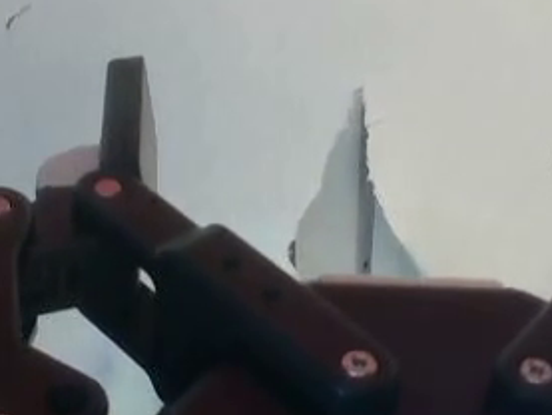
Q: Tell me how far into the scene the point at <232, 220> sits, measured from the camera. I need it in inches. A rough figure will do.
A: Approx. 24 in.
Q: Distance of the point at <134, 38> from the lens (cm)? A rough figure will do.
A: Approx. 52 cm.
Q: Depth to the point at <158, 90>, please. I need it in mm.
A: Approx. 542 mm.
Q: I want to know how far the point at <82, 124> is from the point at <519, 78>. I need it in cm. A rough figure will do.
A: Approx. 20 cm.
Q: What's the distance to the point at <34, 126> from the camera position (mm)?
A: Approx. 553 mm.
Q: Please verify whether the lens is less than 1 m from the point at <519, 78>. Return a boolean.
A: True
